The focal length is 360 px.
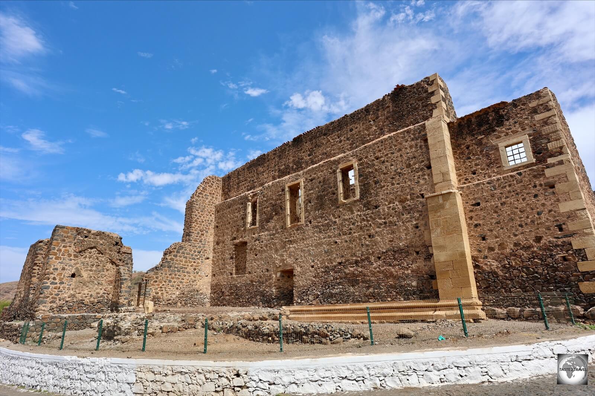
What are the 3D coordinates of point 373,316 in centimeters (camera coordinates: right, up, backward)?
(217, -340, -1040)

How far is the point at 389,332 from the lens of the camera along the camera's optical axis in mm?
8688

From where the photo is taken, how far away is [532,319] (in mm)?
8570

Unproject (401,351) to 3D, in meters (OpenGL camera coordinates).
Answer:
(1.89, -2.80, -6.61)

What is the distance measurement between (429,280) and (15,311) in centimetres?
1731

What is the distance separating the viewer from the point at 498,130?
10.6 metres

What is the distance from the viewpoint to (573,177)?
8.98 meters

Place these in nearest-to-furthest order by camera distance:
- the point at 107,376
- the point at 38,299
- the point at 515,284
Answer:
1. the point at 107,376
2. the point at 515,284
3. the point at 38,299

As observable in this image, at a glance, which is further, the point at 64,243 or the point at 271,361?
the point at 64,243

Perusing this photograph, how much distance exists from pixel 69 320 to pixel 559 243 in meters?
15.5

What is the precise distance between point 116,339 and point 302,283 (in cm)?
645

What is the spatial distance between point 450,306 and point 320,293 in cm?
484

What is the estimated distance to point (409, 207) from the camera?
11344 millimetres

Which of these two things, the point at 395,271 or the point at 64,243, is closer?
the point at 395,271

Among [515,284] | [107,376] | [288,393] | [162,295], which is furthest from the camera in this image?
[162,295]

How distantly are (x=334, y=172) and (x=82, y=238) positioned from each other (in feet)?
35.7

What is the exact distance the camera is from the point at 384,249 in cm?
1164

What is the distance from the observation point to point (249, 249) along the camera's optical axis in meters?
16.6

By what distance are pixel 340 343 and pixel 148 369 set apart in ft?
13.4

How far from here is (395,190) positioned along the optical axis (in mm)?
11812

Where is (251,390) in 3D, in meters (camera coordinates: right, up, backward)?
(-0.79, -3.36, -6.34)

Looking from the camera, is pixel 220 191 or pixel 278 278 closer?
pixel 278 278

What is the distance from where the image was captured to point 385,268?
11.5 meters
